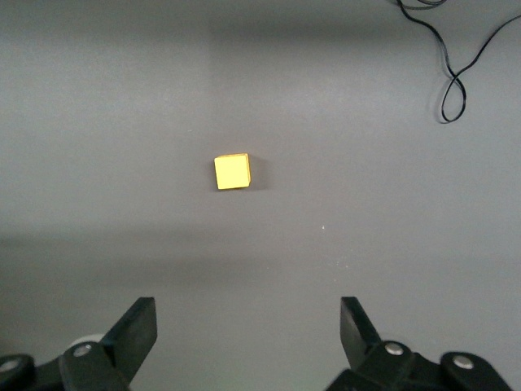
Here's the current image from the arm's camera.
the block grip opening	0.05 m.
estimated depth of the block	0.50 m.
